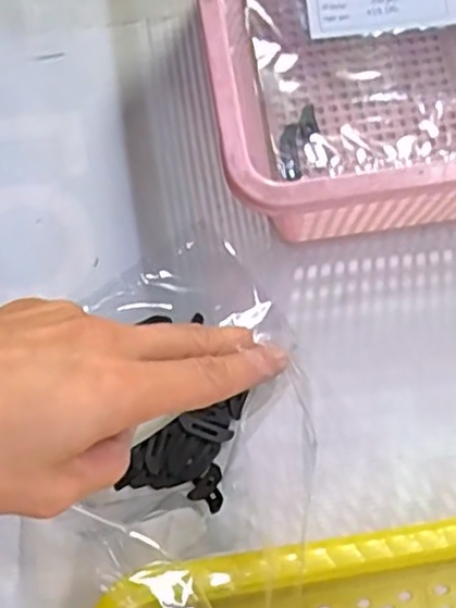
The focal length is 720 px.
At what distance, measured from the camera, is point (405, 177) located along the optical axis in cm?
35.0

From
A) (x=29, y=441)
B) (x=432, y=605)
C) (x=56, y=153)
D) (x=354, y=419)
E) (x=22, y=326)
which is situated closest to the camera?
(x=29, y=441)

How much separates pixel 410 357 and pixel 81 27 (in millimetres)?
329

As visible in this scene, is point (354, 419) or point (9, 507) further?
point (354, 419)

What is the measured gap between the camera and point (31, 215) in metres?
0.49

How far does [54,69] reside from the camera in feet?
1.74

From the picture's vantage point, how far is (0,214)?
19.43 inches

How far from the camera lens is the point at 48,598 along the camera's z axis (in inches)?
16.21

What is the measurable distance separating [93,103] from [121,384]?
336 millimetres

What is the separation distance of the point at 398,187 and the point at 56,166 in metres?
0.25

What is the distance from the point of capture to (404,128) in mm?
502

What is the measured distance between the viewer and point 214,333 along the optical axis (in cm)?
27.9

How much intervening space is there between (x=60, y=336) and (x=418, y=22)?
1.348 feet

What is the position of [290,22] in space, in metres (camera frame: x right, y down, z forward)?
(0.045, -0.199, 0.535)

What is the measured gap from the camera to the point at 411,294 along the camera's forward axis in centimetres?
46.9

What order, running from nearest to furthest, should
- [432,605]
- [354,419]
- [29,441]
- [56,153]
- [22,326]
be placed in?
[29,441]
[22,326]
[432,605]
[354,419]
[56,153]

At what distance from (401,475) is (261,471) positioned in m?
0.09

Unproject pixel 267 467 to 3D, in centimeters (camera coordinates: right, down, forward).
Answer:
(2.4, 9.9, 42.8)

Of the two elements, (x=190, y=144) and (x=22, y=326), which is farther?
(x=190, y=144)

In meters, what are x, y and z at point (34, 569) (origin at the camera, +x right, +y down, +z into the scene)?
(-0.115, 0.157, 0.418)

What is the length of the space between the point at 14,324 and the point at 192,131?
0.993 feet

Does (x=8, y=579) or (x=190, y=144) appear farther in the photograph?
(x=190, y=144)

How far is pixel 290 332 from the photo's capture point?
462 millimetres
